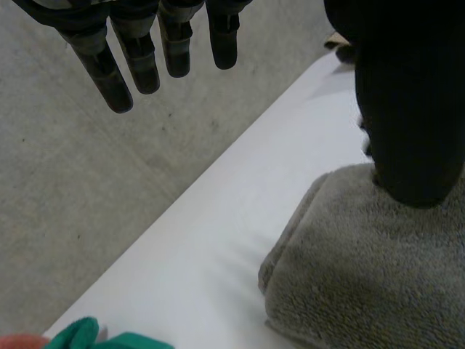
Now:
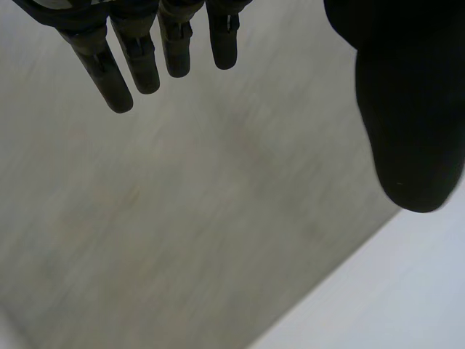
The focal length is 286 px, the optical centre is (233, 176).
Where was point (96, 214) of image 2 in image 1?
out of view
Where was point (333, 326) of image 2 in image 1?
[168, 237]
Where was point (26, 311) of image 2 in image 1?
out of view
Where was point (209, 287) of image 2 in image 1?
[54, 223]
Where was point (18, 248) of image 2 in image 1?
out of view
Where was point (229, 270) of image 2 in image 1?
[75, 203]
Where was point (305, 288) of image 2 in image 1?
[158, 209]
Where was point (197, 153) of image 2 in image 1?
[12, 83]
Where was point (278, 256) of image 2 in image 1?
[127, 184]
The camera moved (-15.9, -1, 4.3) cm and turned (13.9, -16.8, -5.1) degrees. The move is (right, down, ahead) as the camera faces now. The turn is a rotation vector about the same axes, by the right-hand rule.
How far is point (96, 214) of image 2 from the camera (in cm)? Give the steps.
In image 1: out of view, so can't triangulate
Depth by eye ≈ 58.0 cm
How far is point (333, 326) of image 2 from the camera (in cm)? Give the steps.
In image 1: (168, 237)
Lens distortion: small
Corrected for the turn = (168, 237) rotated by (-13.9, 16.8, 5.1) degrees = (243, 310)
Shift in x = 243 − 333 = -90 px
Pixels from centre = 243 − 233 = 10 px
Depth = (focal length × move right − pixels from centre × move ahead) ÷ shift = (286 × (-15.9) − 10 × 4.3) ÷ (-90) = (-4547.4 − 43) ÷ (-90) = -4590.4 ÷ (-90) = 51.0 cm
